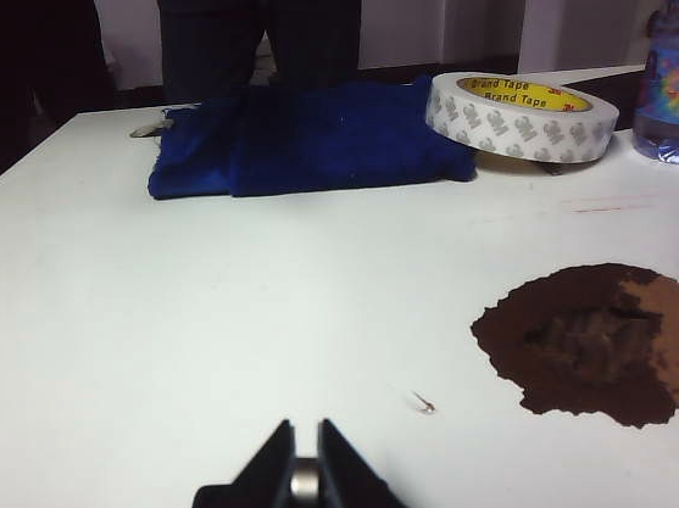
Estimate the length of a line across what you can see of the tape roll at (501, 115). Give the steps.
Real size ≈ 10.5 cm
Opposite edges: (429, 99), (610, 136)
Apparent size = √((610 − 429)² + (136 − 99)²) = 185 px
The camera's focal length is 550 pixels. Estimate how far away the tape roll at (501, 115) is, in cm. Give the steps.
Distance = focal length × real size / apparent size = 550 × 10.5 / 185 = 31.2 cm
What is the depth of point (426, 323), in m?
0.224
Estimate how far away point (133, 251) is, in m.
0.297
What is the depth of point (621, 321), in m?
0.218
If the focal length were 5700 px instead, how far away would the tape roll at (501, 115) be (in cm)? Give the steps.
Distance = focal length × real size / apparent size = 5700 × 10.5 / 185 = 323.5 cm
